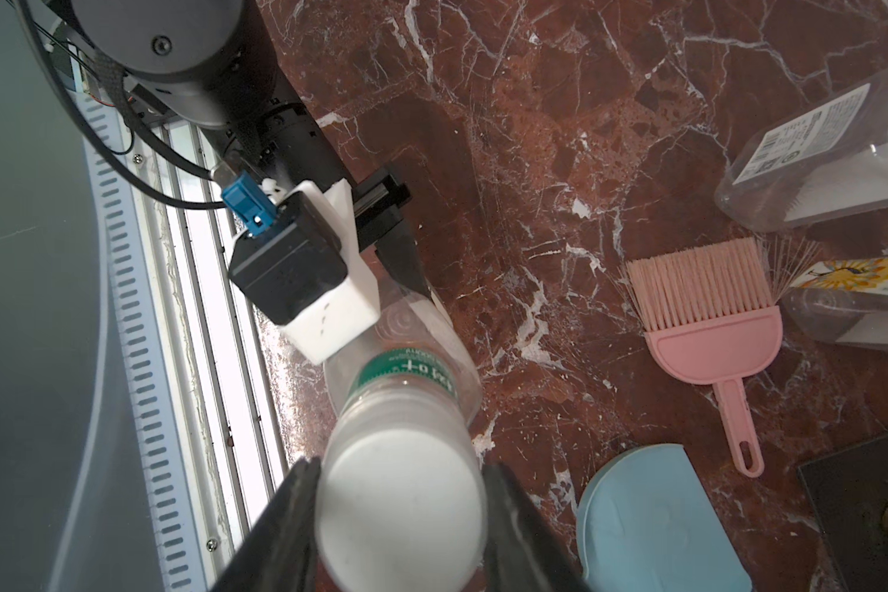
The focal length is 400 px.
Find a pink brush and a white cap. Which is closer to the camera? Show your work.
Pink brush: at (701, 296), depth: about 37.0 cm
White cap: at (400, 494), depth: about 8.4 cm
Compare the depths: 8.4 < 37.0
Closer: white cap
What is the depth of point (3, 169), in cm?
41.2
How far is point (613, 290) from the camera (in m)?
0.382
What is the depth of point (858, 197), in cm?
28.4
